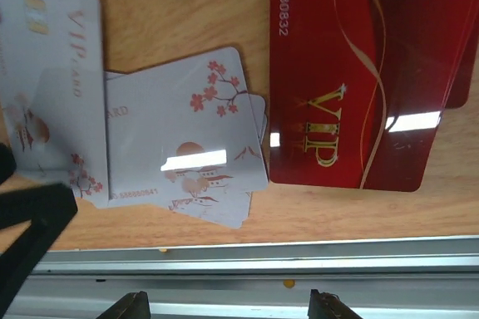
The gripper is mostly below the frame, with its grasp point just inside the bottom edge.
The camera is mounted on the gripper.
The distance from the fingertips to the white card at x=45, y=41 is 4.7 in.
